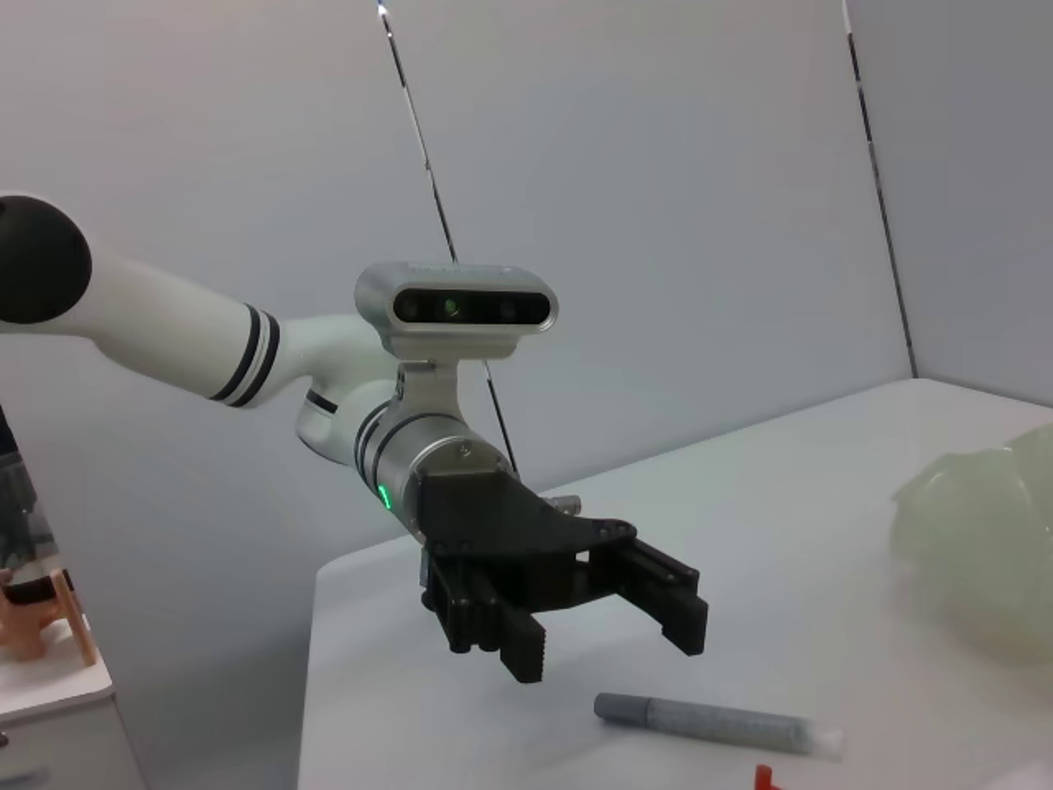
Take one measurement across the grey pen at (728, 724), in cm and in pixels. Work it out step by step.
Real size ≈ 12.5 cm
Edge pixels: (594, 704), (843, 742)
Size in the image = √((843 - 594)² + (742 - 704)²) = 252 px
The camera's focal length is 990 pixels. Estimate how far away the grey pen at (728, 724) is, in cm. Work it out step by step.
Depth = focal length · real size / size in the image = 990 · 12.5 / 252 = 49.1 cm
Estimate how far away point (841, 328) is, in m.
0.954
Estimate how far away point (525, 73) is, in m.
0.864
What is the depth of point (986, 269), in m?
0.815
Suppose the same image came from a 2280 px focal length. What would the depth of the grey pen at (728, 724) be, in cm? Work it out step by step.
Depth = focal length · real size / size in the image = 2280 · 12.5 / 252 = 113.1 cm
